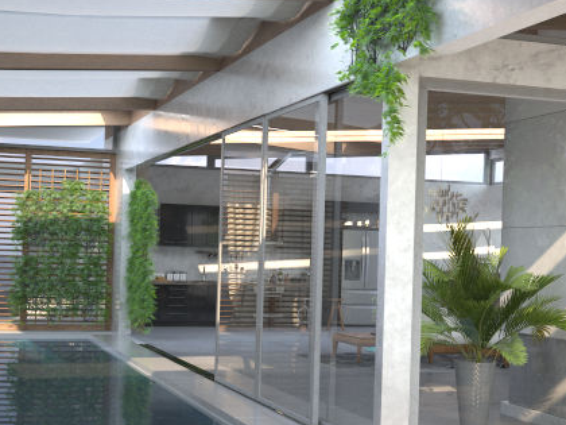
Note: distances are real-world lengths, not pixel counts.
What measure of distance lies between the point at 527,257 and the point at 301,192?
2422 millimetres

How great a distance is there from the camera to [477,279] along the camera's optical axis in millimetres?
8467

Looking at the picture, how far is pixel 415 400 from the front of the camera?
8268 mm

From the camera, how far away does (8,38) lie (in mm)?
11880

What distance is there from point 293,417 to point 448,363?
7.42ft

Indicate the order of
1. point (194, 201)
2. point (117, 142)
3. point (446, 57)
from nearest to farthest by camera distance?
point (446, 57) < point (117, 142) < point (194, 201)

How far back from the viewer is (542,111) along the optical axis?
8638mm

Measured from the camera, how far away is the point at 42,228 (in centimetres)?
2068

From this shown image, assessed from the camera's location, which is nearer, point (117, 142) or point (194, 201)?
point (117, 142)

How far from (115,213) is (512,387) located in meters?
13.5

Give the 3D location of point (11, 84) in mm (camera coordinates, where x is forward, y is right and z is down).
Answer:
(15832, -3433, -1627)

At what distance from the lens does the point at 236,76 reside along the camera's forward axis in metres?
12.7

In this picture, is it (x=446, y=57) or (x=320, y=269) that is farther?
(x=320, y=269)

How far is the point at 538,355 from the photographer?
8582 millimetres

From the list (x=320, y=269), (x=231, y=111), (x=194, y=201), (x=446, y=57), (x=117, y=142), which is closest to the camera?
(x=446, y=57)

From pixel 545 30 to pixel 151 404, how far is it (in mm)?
5380

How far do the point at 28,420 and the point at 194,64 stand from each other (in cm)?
475

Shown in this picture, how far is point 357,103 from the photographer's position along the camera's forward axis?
922 centimetres

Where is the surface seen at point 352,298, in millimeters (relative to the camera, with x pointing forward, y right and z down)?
(9156, 533, 662)

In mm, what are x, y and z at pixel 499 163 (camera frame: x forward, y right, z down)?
(8532, 1559, -352)

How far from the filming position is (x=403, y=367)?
8232 millimetres

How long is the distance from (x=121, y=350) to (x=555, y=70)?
997 centimetres

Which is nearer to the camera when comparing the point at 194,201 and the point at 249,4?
the point at 249,4
